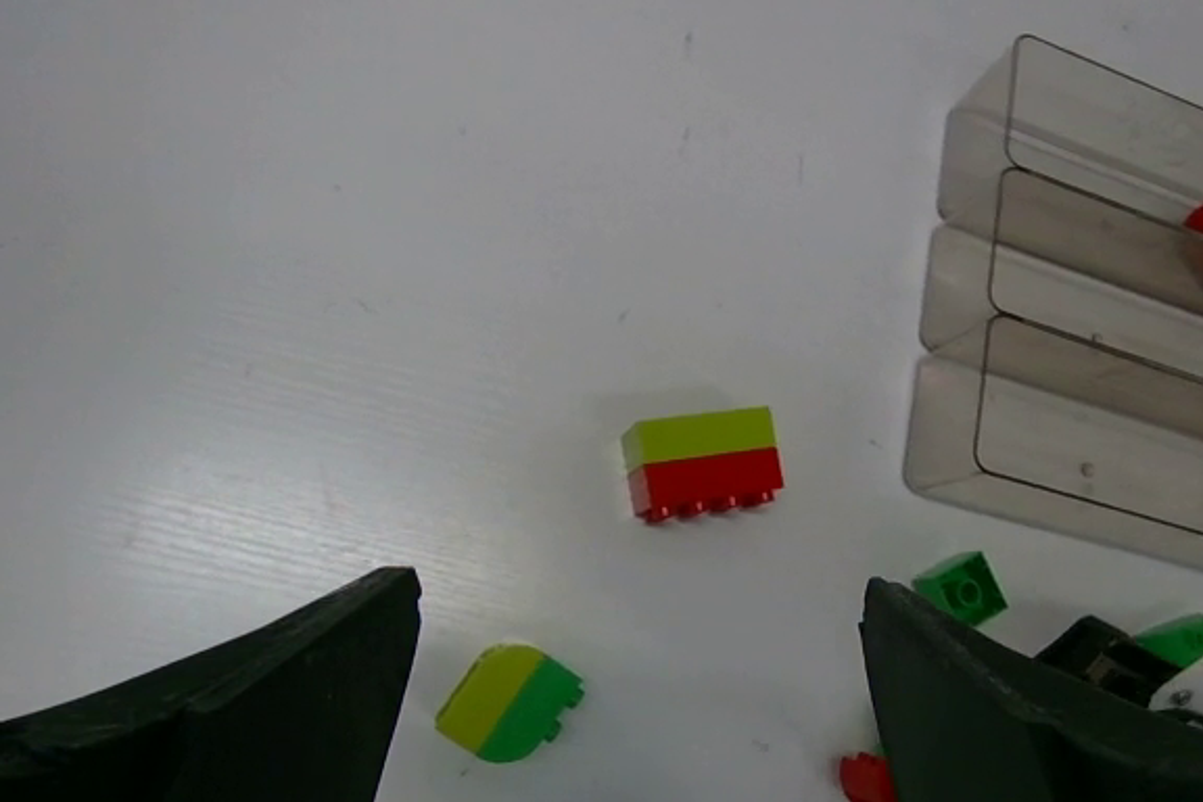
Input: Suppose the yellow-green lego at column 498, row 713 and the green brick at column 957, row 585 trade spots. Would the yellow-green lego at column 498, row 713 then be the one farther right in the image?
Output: yes
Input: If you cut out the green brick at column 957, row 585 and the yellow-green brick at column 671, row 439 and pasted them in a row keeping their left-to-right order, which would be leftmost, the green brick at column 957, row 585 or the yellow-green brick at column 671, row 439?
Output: the yellow-green brick
